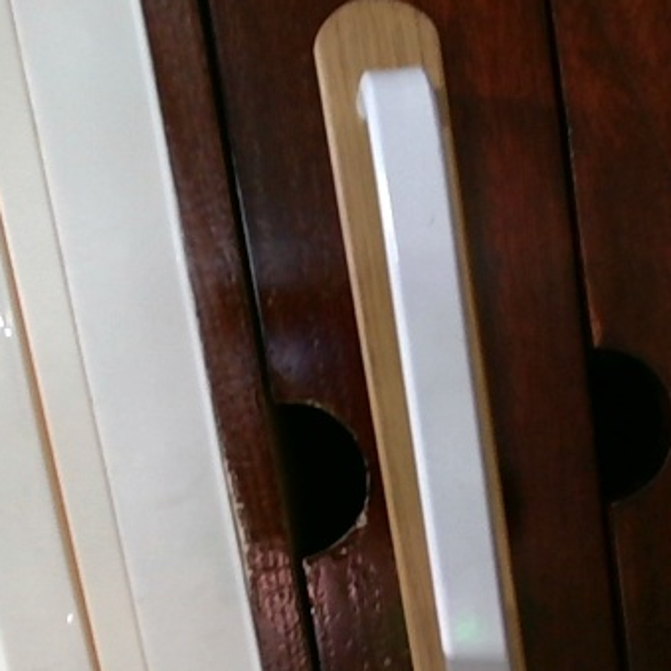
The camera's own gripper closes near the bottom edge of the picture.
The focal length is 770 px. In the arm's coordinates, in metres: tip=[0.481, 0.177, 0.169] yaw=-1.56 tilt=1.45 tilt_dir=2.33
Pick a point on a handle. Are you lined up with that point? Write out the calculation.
Handle: at (430, 388)
Where the gripper would land, going straight down: (467, 648)
Offset right in the image ≈ -0.040 m
Offset up in the image ≈ 0.041 m
Image right, in the arm's axes = (cos(yaw), sin(yaw)) = (cos(-1.56), sin(-1.56)) = (0.011, -1.000)
Image up, in the arm's axes = (-sin(yaw), cos(yaw)) = (1.000, 0.011)
Move = offset right * image right + offset up * image up = -0.040 * (0.011, -1.000) + 0.041 * (1.000, 0.011) = (0.041, 0.040) m
Goal = tip + move = (0.481, 0.177) + (0.041, 0.040) = (0.522, 0.217) m
Length of the move = sqrt(0.041^2 + 0.040^2) = 0.057 m
Lined up (within 0.02 m)? 0.057 >= 0.02, so no
